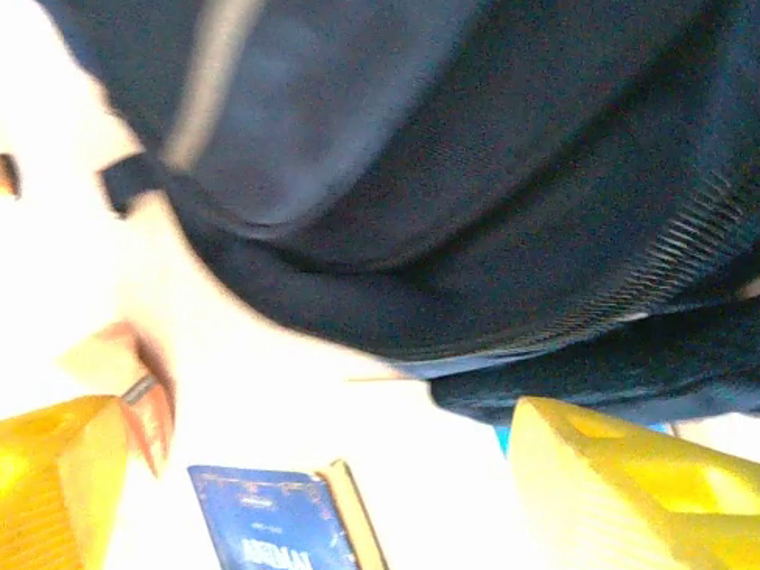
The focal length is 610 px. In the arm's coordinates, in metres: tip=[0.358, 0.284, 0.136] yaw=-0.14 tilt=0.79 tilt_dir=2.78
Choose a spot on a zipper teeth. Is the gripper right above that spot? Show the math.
Zipper teeth: pixel (687, 231)
Where the gripper would land: (520, 294)
Offset right in the image ~ 0.031 m
Offset up in the image ~ 0.025 m
Image right, in the arm's axes = (cos(yaw), sin(yaw)) = (cos(-0.14), sin(-0.14)) = (0.990, -0.140)
Image up, in the arm's axes = (-sin(yaw), cos(yaw)) = (0.140, 0.990)
Move = offset right * image right + offset up * image up = 0.031 * (0.990, -0.140) + 0.025 * (0.140, 0.990) = (0.034, 0.020) m
New position = tip + move = (0.358, 0.284) + (0.034, 0.020) = (0.392, 0.304) m
Length of the move = sqrt(0.034**2 + 0.020**2) = 0.039 m
Lined up (within 0.02 m)? 0.039 >= 0.02, so no
